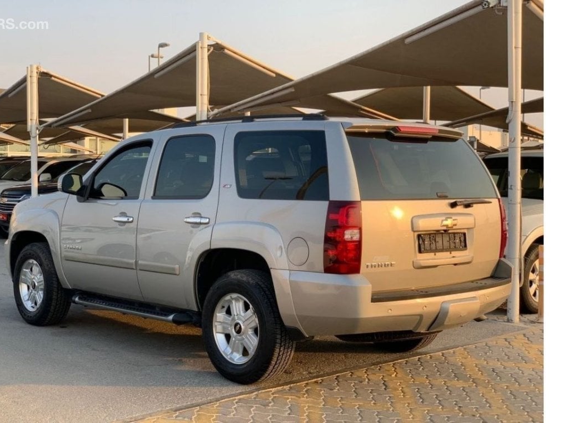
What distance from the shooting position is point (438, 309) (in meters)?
5.30

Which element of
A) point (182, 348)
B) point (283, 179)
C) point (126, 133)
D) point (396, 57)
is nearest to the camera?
point (283, 179)

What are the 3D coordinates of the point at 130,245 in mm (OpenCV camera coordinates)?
(-1206, 273, 6415)

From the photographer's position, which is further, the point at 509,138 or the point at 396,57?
the point at 396,57

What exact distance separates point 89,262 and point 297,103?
38.9ft

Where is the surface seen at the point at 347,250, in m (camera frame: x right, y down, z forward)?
(0.41, 0.24, 4.96)

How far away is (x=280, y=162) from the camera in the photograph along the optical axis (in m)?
5.56

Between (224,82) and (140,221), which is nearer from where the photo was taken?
(140,221)

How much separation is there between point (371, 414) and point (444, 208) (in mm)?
1448

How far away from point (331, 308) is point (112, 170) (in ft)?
9.14

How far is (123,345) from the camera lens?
22.5 feet

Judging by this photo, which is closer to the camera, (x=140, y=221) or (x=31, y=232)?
(x=140, y=221)

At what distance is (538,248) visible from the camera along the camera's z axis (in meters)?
8.57

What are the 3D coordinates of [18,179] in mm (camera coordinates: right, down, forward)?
(-5774, -702, 17602)

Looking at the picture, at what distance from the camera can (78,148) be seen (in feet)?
136

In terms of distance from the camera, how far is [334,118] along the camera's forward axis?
547cm

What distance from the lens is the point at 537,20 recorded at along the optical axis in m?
9.40

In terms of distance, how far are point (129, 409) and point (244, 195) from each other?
1.65 meters

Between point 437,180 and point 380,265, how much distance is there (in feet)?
2.81

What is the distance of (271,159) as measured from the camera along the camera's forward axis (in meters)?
5.65

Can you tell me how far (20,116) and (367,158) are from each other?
63.5ft

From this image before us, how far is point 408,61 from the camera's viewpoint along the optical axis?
39.1 feet

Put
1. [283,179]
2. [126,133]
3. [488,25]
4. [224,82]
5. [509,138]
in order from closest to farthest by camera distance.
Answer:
[283,179] → [509,138] → [488,25] → [224,82] → [126,133]
